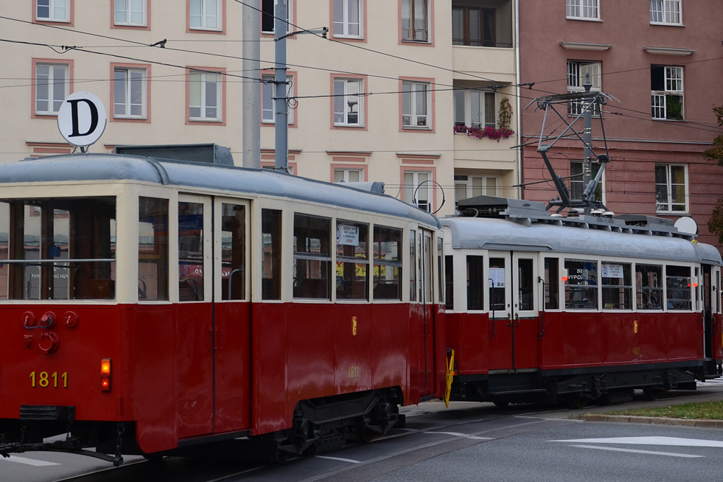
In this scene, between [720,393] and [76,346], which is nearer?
[76,346]

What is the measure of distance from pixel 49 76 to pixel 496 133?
14.8m

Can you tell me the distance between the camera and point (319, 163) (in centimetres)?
3824

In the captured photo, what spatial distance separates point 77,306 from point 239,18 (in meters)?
28.7

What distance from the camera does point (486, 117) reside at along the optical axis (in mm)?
40818

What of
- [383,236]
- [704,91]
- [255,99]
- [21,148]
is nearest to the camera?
[383,236]

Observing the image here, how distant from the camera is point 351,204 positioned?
43.9ft

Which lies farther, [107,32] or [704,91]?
[704,91]

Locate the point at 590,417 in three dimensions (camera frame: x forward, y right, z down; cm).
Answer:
(1736, 333, 256)

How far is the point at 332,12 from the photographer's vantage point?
3863 centimetres

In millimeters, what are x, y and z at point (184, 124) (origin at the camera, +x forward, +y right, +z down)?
(36906, -5521, -3647)

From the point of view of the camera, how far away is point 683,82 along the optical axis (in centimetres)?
4284

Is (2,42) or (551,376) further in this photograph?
(2,42)

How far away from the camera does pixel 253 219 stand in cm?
1139

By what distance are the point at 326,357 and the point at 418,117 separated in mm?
27564

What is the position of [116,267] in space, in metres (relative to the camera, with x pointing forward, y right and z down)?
(9.90, -2.05, 0.22)

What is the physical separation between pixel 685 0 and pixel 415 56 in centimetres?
1088

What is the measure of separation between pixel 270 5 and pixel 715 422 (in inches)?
1031

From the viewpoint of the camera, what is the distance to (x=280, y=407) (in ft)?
38.4

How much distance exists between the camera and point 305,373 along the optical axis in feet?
40.2

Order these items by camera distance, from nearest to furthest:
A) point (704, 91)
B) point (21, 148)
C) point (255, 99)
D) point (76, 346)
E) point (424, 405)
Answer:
point (76, 346) < point (255, 99) < point (424, 405) < point (21, 148) < point (704, 91)

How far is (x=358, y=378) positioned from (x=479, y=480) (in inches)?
109

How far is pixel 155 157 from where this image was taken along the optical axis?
1093 centimetres
